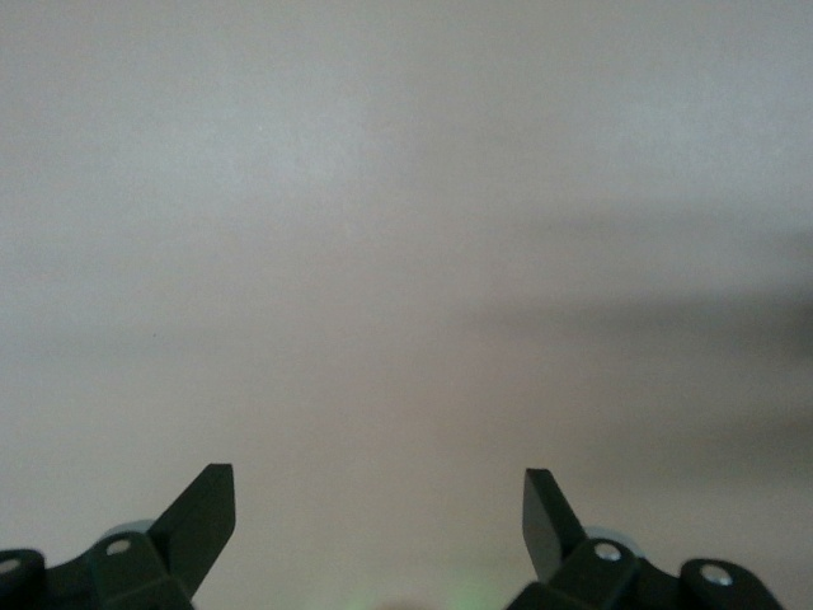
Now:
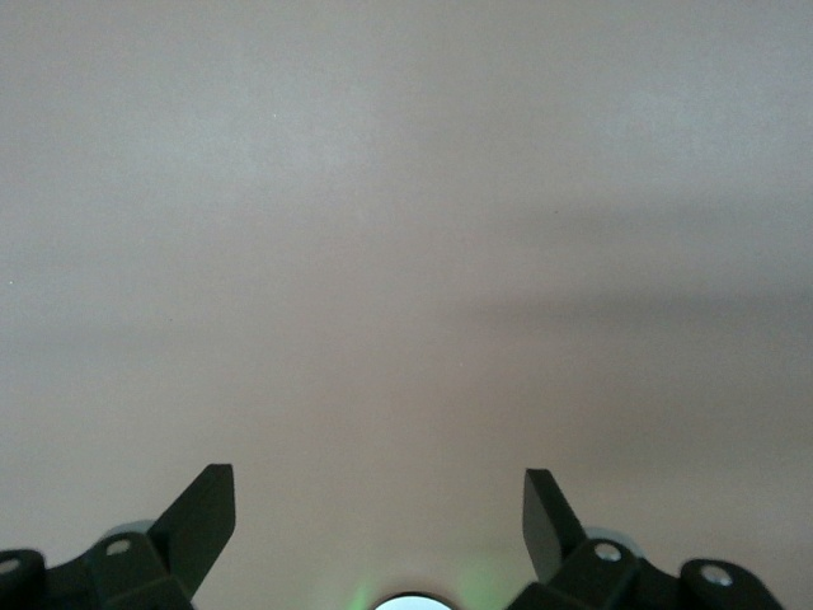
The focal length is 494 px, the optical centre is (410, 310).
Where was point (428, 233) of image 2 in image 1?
[418, 247]
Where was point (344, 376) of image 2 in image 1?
[333, 392]
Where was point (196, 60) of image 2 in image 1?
[179, 70]
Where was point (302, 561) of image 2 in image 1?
[292, 577]
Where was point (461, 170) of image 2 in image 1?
[452, 184]
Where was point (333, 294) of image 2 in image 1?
[321, 309]
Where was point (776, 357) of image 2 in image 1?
[776, 376]
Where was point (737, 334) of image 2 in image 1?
[736, 352]
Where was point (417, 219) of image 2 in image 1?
[406, 233]
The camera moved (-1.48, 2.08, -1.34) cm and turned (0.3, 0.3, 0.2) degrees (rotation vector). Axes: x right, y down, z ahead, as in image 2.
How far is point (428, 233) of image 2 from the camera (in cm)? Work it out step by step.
In image 1: (418, 247)
Lens distortion: small
Without the rotation = (418, 247) rotated by (-0.3, -0.3, -0.2) degrees = (415, 250)
Parallax in y = 250 - 233 = 17 px
Pixels from centre = 250 - 310 = -60 px
Depth = (focal length * move down - pixels from centre * move ahead) / parallax = (494 * 2.08 - (-60) * (-1.34)) / 17 = (1027.52 - 80.4) / 17 = 947.12 / 17 = 55.7 cm
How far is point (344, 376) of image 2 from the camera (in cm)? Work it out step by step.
In image 1: (333, 392)
Lens distortion: small
Without the rotation = (333, 392) rotated by (-0.3, -0.3, -0.2) degrees = (331, 395)
Parallax in y = 395 - 376 = 19 px
Pixels from centre = 395 - 310 = 85 px
Depth = (focal length * move down - pixels from centre * move ahead) / parallax = (494 * 2.08 - 85 * (-1.34)) / 19 = (1027.52 - (-113.9)) / 19 = 1141.42 / 19 = 60.1 cm
